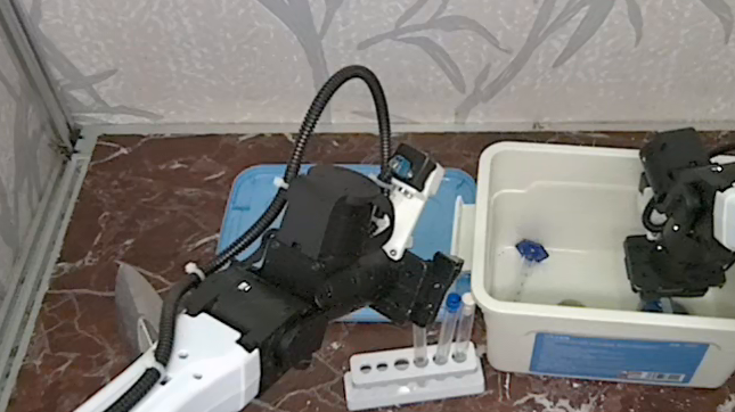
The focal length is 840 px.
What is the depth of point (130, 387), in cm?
49.8
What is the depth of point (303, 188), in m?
0.61
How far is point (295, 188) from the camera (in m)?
0.61
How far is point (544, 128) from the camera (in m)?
1.28
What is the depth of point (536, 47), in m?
1.19
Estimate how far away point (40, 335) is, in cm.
102.8
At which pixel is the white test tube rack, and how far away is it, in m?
(376, 380), 0.954 m
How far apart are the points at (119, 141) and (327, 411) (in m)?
0.55
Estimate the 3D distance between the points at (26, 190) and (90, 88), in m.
0.17
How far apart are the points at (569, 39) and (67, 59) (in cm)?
70.8
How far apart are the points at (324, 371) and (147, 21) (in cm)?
53.9
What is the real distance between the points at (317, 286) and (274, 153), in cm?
64.7
